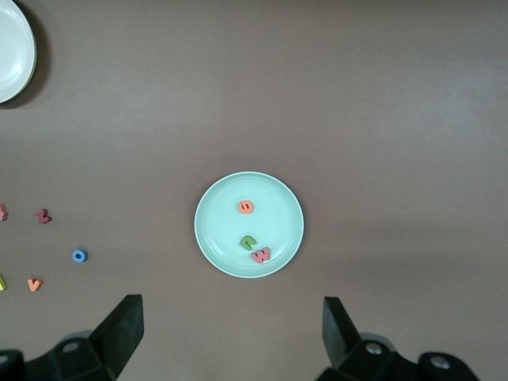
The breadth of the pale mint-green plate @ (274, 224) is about 19.8 cm.
